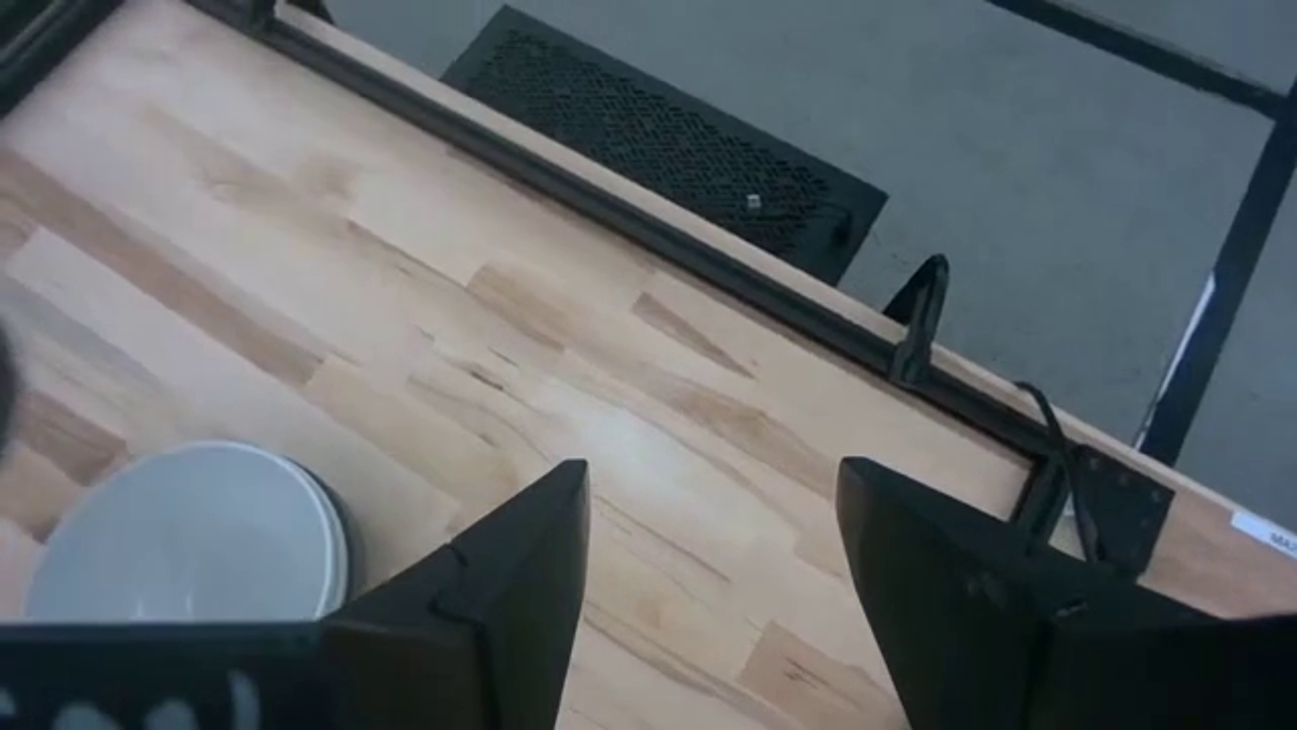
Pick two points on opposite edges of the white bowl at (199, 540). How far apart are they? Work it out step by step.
True span: about 14.0 cm
Opposite edges: (53, 532), (341, 532)
Apparent span = 341 - 53 = 288 px
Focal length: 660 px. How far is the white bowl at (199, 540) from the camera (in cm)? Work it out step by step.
Depth = focal length * true span / apparent span = 660 * 14.0 / 288 = 32.1 cm
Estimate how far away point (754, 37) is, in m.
1.594
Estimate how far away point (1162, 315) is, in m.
1.362
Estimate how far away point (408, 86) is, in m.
0.539
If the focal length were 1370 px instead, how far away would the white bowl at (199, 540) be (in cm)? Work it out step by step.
Depth = focal length * true span / apparent span = 1370 * 14.0 / 288 = 66.6 cm
